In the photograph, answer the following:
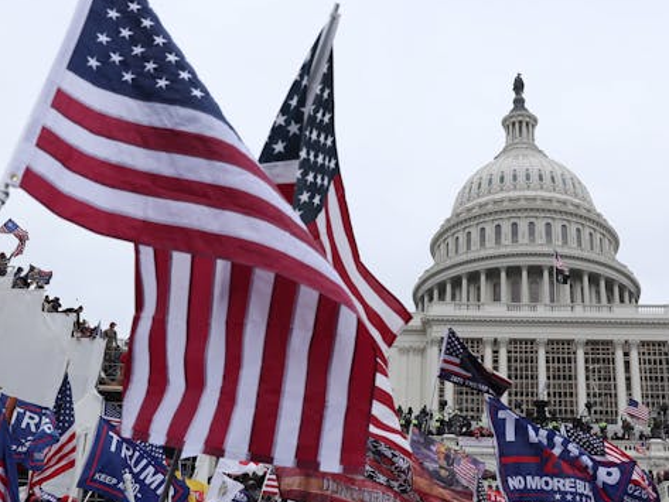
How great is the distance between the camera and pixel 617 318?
6100 cm

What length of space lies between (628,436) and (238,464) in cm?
3504

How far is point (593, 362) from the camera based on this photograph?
6092 centimetres

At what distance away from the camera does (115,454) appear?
11.1 meters

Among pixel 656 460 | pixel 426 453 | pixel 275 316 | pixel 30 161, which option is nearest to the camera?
pixel 30 161

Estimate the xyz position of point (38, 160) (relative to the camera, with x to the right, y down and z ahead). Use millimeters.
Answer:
(-1570, -479, 4559)

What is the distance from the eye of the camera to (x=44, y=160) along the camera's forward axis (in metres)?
4.60

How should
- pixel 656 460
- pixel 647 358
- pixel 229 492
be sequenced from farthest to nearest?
pixel 647 358 > pixel 656 460 > pixel 229 492

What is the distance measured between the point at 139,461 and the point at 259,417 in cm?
684

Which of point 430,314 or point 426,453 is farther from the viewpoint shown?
point 430,314

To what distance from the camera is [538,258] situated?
260 ft

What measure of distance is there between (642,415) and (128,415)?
38640 millimetres

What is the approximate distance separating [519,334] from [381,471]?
55747 mm

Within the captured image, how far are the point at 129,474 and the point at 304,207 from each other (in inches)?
221

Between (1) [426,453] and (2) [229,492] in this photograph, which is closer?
(1) [426,453]

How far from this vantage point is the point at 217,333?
5241 mm

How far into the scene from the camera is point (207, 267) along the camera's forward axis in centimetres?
543

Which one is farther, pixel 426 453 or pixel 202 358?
pixel 426 453

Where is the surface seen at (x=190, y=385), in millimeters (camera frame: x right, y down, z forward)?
(-869, 810, 5108)

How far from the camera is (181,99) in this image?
5.06 meters

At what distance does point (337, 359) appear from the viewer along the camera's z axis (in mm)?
5247

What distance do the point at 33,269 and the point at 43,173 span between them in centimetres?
4344

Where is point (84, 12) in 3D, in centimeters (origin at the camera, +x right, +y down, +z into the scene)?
(-145, -138, 498)
